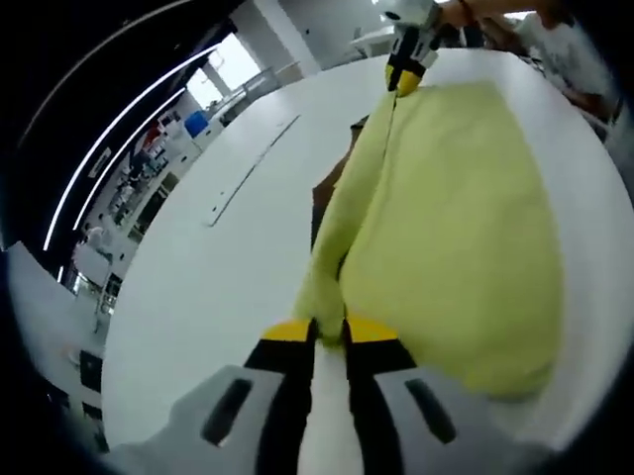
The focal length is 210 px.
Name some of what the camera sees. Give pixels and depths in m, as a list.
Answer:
- yellow garment [451, 227]: 0.130 m

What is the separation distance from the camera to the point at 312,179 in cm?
23.7

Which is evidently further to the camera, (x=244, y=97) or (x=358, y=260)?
(x=244, y=97)

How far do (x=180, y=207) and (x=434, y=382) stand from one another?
0.61m

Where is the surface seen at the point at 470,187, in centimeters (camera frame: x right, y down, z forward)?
(11.6, -3.8, 13.8)

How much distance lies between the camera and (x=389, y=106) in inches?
9.50

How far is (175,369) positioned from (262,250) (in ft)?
0.66

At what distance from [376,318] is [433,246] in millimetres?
61

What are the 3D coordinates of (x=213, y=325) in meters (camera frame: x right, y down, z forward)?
(-0.119, 0.095, 0.181)

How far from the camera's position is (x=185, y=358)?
0.17m

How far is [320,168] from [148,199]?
7.269ft

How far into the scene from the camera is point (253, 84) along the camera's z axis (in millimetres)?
2060

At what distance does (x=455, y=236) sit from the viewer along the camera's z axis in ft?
0.41

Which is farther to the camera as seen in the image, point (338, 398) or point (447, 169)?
point (447, 169)

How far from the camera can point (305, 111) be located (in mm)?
403

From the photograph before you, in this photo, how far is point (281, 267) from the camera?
18.3cm

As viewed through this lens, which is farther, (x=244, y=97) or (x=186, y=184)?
(x=244, y=97)

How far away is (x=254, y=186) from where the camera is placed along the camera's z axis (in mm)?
299
